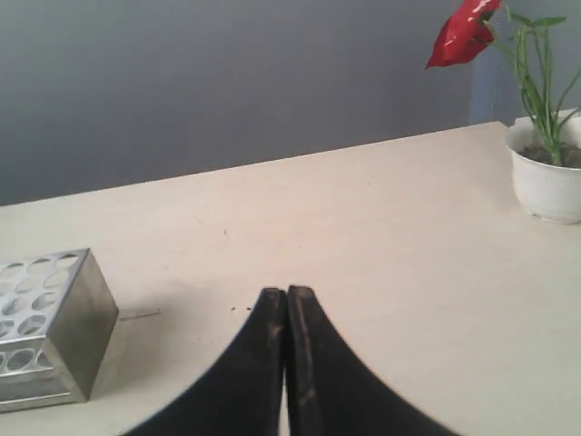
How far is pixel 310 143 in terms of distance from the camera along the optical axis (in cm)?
100.6

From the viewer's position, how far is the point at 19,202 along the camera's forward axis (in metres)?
1.078

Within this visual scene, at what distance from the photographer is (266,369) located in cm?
7.8

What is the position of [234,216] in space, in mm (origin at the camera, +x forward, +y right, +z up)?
(590, -72, -24)

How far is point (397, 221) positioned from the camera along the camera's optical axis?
1.760 ft

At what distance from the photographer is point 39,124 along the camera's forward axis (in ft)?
3.143

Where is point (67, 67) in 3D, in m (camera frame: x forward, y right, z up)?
(0.889, -0.436, 0.258)

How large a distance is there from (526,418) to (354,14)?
2.437 ft

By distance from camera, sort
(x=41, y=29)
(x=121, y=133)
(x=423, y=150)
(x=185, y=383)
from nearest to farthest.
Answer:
(x=185, y=383), (x=423, y=150), (x=41, y=29), (x=121, y=133)

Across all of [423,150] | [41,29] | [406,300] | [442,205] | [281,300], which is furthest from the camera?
[41,29]

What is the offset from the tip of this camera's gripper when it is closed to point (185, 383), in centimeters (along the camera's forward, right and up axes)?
(26.3, -8.8, -12.5)

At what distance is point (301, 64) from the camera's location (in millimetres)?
909

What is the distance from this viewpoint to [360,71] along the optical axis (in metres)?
0.920

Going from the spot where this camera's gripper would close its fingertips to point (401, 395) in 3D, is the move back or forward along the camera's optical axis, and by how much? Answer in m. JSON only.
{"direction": "forward", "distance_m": 0.229}

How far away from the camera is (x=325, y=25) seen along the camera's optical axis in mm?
871

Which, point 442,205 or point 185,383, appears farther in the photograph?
point 442,205

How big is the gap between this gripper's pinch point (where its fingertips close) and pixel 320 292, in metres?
0.341

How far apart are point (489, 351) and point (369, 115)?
67.5cm

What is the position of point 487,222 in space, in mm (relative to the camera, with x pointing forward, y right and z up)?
(513, 226, -27)

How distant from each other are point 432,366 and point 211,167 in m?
0.751

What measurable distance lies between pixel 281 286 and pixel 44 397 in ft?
0.748

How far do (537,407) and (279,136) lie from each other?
29.63 inches

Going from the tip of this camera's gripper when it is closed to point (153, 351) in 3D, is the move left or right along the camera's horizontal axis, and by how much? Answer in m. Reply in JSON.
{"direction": "left", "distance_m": 0.125}

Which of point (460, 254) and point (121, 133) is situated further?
point (121, 133)

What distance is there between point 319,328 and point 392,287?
37.2 centimetres

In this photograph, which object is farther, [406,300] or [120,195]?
[120,195]

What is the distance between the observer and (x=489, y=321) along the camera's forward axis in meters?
0.398
